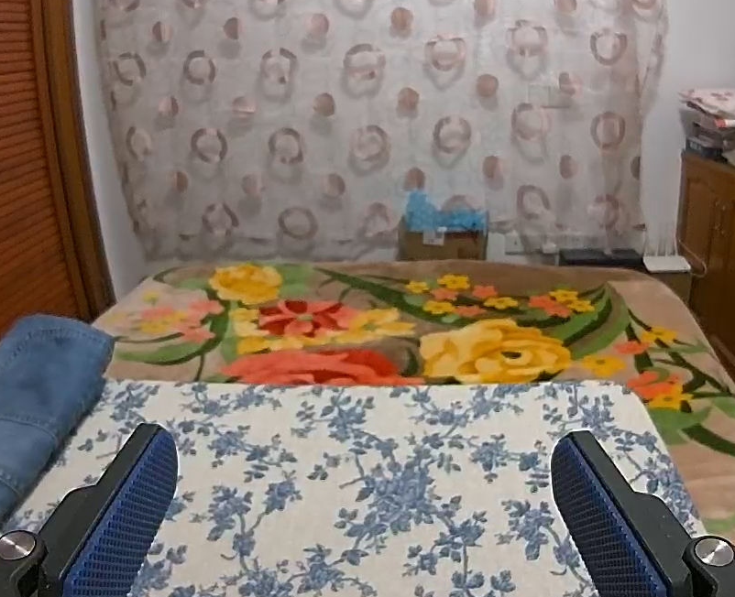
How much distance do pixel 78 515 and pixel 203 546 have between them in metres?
0.33

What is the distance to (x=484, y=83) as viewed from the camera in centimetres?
198.1

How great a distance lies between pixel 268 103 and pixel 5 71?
116.4 centimetres

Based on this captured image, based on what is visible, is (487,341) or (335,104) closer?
(487,341)

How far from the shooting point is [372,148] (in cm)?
212.1

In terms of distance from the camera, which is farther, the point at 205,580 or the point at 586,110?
the point at 586,110

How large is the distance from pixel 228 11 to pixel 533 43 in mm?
1171

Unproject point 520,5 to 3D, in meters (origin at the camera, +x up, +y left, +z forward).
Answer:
(1.081, -0.568, 1.836)

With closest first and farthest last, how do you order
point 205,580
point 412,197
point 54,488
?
point 205,580 < point 54,488 < point 412,197

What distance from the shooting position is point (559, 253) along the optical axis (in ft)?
6.99

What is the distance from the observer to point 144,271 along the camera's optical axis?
94.77 inches

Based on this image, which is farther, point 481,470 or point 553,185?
point 553,185

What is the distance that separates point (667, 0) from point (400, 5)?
41.97 inches

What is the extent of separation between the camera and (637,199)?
2.04 meters

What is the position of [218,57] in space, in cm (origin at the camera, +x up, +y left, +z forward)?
(94.0, 58.2, 201.4)

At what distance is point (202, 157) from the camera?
2.18m

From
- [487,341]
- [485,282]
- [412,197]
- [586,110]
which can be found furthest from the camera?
[412,197]

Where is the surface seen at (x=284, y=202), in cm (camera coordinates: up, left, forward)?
(38.3, 33.3, 223.1)

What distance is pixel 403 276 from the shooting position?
1519mm

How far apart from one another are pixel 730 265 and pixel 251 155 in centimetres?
185.1

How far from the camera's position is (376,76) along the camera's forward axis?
201.2 cm

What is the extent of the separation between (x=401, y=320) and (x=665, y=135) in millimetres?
1473

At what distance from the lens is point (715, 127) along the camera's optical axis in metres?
1.68
